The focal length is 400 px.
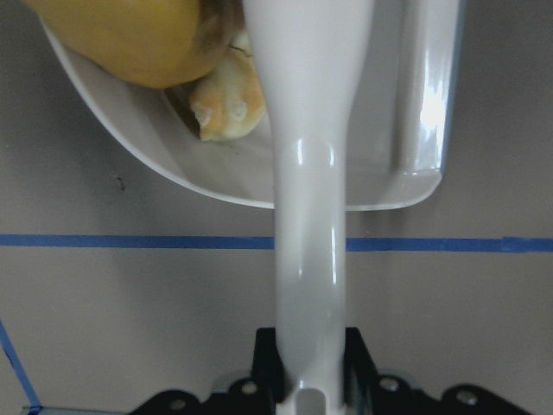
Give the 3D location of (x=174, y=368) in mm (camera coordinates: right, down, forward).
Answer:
(-89, 137, 333)

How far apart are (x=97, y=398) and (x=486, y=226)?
1.161 feet

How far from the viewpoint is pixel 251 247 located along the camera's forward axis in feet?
0.893

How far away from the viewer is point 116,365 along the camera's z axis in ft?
1.108

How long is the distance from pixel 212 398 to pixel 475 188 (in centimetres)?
19.5

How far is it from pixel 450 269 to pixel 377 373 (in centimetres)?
16.7

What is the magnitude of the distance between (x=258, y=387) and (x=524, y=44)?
0.681ft

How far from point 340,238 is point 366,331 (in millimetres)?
183

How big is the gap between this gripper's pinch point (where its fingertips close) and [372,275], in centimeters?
12.4

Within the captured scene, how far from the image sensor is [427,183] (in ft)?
0.775

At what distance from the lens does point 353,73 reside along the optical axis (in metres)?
0.133

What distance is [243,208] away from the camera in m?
0.259

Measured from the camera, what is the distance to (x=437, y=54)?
20.4cm

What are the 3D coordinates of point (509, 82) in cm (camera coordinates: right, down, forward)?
(12.1, -6.5, 21.2)

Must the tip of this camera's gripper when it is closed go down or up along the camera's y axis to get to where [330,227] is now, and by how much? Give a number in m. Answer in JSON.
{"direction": "up", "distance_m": 0.052}

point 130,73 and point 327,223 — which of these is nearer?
point 327,223

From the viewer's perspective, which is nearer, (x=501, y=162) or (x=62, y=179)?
(x=501, y=162)

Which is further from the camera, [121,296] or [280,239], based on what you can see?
[121,296]

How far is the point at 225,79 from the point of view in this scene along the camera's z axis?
7.58 inches

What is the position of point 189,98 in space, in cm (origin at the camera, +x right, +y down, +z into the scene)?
(-4.8, -5.5, 20.6)

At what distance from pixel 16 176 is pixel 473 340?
0.337 meters

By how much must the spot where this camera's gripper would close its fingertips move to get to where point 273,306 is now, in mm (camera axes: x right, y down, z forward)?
(-17, 15, 134)

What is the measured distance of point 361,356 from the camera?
13.3 centimetres

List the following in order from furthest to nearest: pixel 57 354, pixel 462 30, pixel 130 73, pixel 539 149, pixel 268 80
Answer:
pixel 57 354 > pixel 539 149 > pixel 462 30 > pixel 130 73 > pixel 268 80

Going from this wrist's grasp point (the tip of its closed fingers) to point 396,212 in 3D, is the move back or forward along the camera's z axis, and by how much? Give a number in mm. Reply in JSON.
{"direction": "forward", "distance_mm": 89}

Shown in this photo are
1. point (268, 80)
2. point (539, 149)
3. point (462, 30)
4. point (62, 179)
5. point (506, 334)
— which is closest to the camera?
point (268, 80)

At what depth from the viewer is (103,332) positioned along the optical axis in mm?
322
